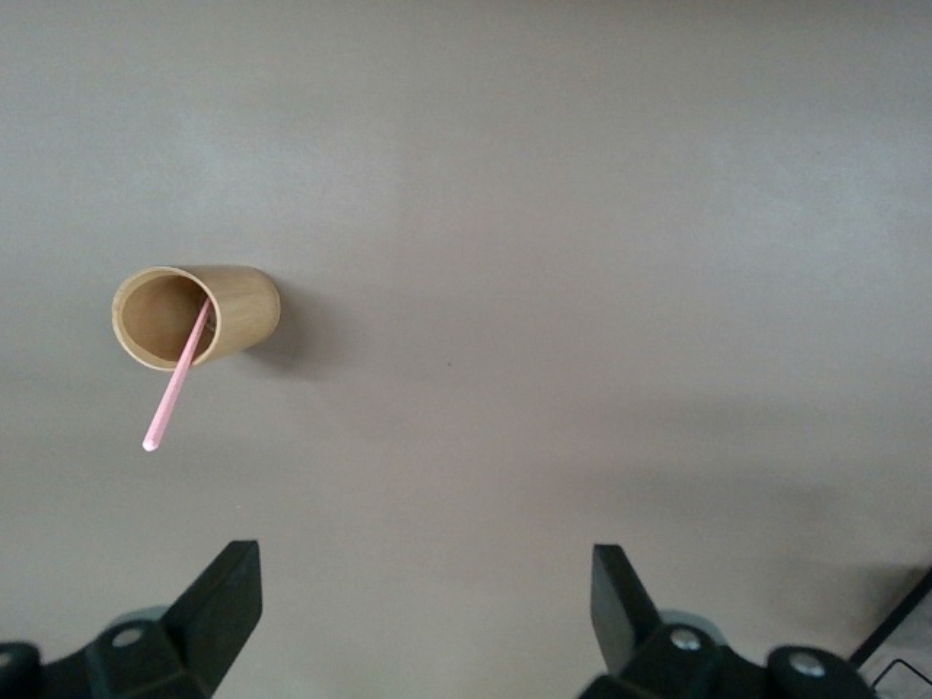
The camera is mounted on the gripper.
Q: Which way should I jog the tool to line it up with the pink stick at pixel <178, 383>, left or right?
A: Left for the pink stick at pixel <178, 383>.
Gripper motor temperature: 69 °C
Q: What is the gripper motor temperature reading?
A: 69 °C
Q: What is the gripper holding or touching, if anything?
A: Nothing
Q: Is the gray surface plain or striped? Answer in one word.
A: Plain
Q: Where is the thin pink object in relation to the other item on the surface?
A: The pink stick is partly inside the wooden-looking cup.
